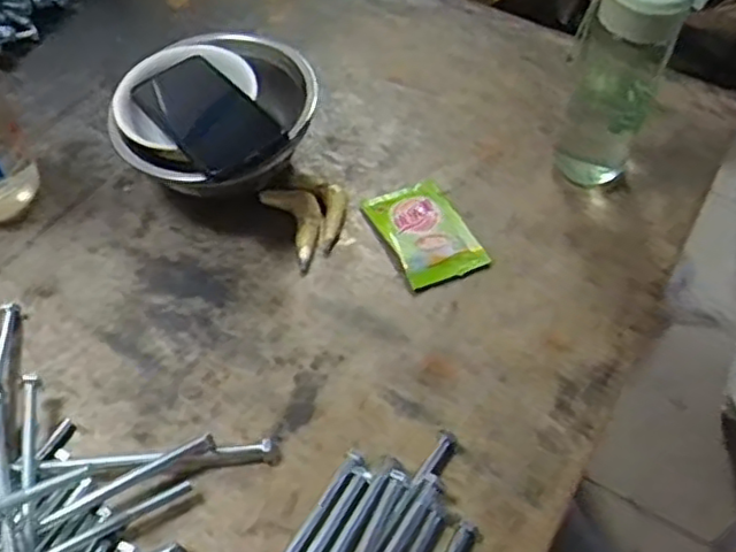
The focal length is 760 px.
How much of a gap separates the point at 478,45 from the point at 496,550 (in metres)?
0.567

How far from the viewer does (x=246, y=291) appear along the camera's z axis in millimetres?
653

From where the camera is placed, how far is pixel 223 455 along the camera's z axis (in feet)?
1.805

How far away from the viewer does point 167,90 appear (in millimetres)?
694

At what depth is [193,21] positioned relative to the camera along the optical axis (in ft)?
2.827

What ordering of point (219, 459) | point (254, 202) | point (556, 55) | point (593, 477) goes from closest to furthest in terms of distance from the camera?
point (219, 459), point (254, 202), point (556, 55), point (593, 477)

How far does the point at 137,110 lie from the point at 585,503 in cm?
98.6

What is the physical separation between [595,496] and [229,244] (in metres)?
0.889

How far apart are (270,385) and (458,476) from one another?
160mm

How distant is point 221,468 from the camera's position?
1.815ft

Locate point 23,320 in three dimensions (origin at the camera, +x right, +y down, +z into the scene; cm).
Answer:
(-28.7, 3.7, 62.0)

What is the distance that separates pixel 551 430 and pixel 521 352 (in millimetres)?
70

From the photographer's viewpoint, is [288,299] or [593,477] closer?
[288,299]

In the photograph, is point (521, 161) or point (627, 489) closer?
point (521, 161)

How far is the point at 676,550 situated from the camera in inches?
49.89

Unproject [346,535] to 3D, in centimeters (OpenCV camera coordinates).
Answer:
(-1.5, 18.1, 52.8)

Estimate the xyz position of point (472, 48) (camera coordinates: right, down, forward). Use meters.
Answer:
(0.118, -0.257, 0.864)

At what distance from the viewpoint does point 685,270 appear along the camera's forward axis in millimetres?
1562

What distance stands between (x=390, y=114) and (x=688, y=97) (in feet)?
1.017

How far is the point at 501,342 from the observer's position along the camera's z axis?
2.071ft

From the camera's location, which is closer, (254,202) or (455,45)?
(254,202)

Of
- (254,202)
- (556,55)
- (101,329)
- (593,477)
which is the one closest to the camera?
(101,329)

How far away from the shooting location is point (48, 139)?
0.735 m
